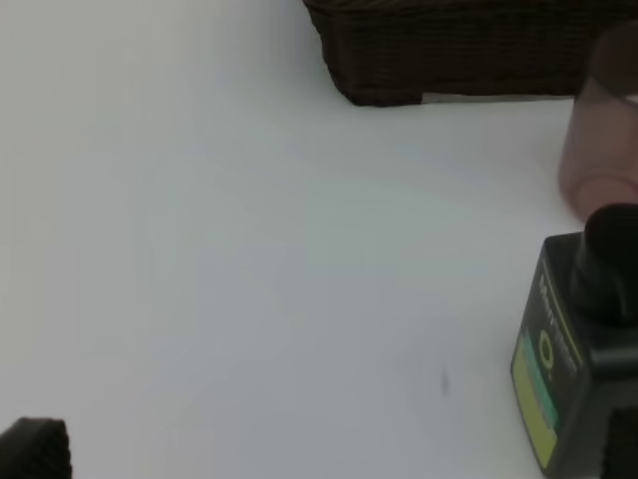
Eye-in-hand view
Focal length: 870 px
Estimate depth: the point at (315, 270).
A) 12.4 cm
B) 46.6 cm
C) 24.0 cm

B

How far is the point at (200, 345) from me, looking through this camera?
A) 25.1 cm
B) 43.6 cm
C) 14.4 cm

B

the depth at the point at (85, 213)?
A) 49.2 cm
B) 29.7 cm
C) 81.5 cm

A

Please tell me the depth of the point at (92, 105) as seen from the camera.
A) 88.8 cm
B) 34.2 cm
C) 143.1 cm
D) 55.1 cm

D

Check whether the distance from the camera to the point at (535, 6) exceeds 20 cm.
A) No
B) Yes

B

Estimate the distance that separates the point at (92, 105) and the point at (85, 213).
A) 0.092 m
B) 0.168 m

A

